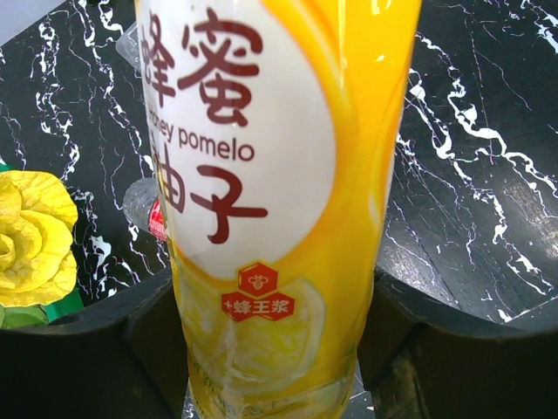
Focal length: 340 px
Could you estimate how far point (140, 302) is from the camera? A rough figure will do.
8 centimetres

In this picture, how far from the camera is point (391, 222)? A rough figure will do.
37 centimetres

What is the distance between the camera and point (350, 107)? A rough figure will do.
6 centimetres

